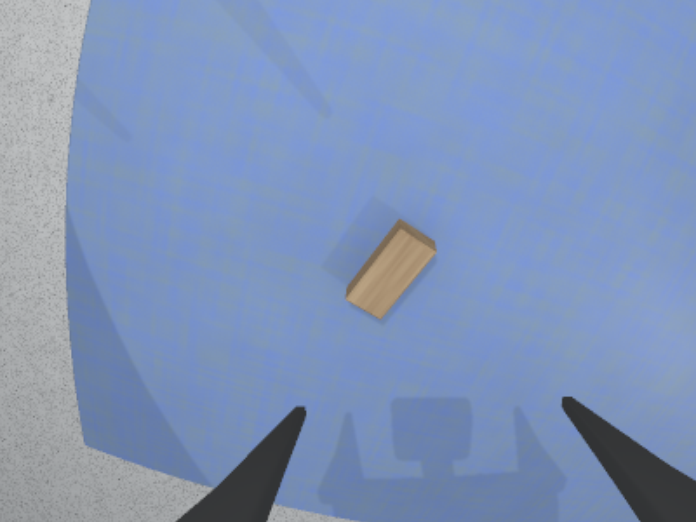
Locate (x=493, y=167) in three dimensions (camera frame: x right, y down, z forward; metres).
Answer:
(0.059, -0.039, 0.190)

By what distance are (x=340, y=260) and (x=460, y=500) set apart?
0.647ft

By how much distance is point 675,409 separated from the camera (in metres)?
0.250

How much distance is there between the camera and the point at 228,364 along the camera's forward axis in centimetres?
24.8

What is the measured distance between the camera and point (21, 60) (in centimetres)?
99.7

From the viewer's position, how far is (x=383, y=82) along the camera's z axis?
0.584ft

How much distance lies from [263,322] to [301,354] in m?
0.026

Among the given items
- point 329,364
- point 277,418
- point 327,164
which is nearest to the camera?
point 327,164

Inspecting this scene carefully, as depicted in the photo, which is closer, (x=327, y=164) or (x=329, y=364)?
(x=327, y=164)

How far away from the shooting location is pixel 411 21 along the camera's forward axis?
0.166 meters

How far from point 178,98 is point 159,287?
0.306 ft

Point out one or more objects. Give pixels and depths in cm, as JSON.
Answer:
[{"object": "block", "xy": [390, 268], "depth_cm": 20.1}]

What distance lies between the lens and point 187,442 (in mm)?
283

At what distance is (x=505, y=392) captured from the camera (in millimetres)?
247

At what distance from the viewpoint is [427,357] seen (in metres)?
0.238

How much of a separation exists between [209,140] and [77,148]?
2.67 inches

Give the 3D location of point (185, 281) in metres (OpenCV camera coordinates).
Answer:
(-0.079, 0.009, 0.226)
